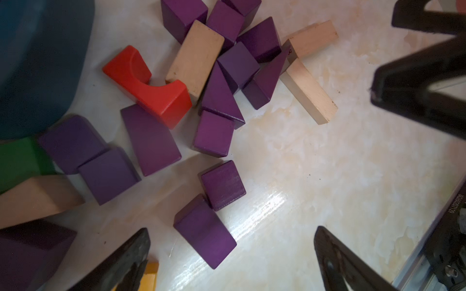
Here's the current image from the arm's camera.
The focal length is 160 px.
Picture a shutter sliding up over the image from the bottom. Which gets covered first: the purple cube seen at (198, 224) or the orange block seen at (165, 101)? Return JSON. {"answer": "the purple cube"}
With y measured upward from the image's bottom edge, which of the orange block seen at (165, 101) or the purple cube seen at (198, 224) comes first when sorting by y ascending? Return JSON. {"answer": "the purple cube"}
